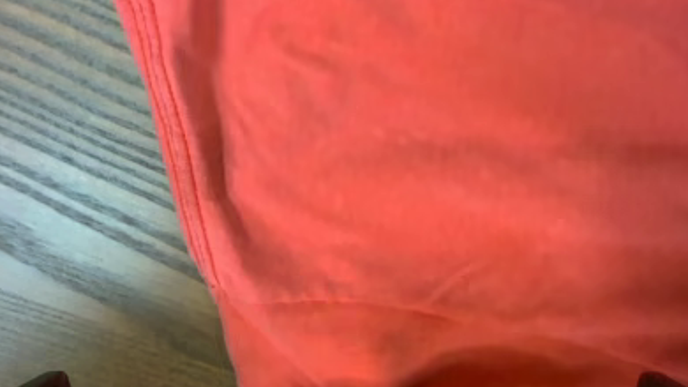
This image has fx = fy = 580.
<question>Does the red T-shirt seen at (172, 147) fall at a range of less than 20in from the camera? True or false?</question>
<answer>True.</answer>
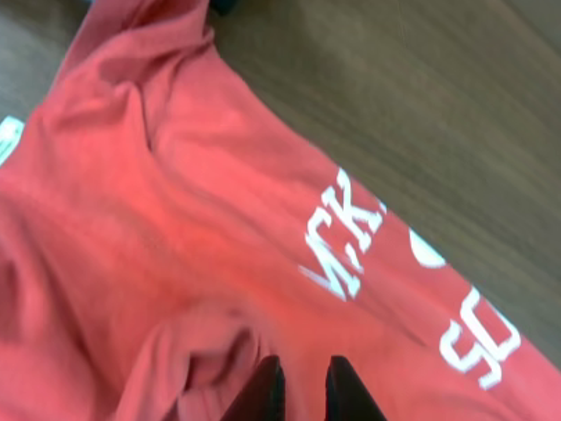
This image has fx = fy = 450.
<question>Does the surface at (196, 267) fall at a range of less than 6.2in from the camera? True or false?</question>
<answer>False.</answer>
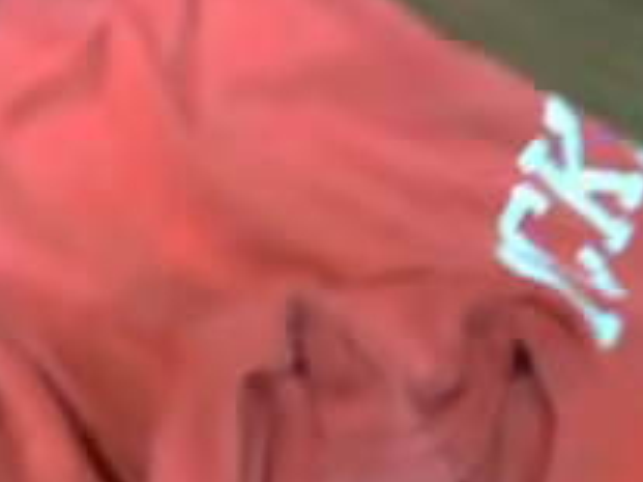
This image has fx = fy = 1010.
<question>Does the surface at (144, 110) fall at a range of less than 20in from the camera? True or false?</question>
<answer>True.</answer>
